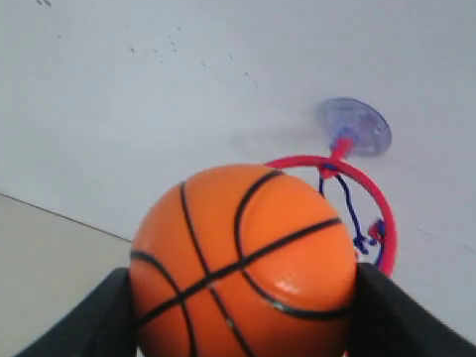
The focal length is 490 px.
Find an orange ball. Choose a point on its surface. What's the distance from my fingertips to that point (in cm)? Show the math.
Where the fingertips would meet: pixel (247, 309), depth ≈ 12.0 cm
Orange ball: pixel (243, 271), depth ≈ 9.8 cm
Ahead = object depth - fingertip depth = 9.8 - 12.0 = -2.2 cm
Right of the fingertips ≈ -0.1 cm
Down from the fingertips ≈ -1.4 cm
Straight-line distance = sqrt(ahead^2 + right^2 + down^2) = sqrt((-2.2)^2 + (-0.1)^2 + (-1.4)^2) = 2.6 cm
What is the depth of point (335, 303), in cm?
10.5
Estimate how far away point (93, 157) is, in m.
0.471
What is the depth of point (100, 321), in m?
0.091
